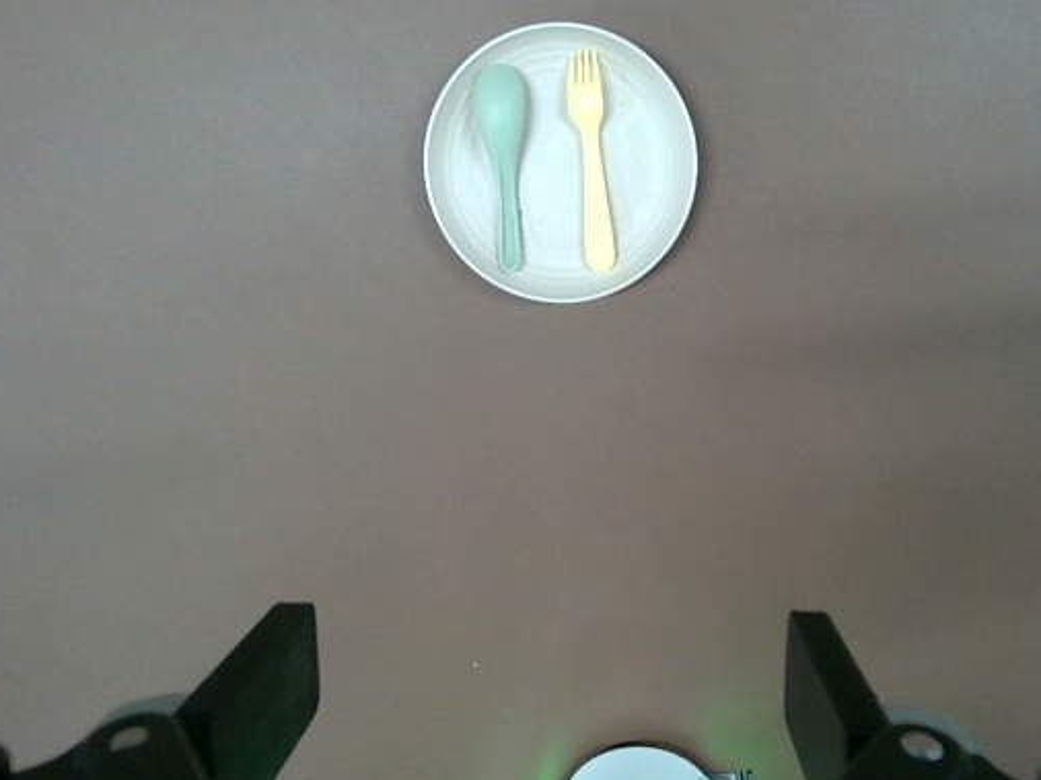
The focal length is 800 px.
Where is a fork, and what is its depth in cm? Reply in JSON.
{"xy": [585, 68], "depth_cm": 57.5}
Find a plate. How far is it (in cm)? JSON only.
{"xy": [649, 140], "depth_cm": 59.2}
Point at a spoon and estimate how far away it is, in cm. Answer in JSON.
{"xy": [498, 93], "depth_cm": 57.1}
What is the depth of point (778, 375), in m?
0.64
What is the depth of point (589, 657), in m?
0.70
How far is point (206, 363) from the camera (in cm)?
64.5
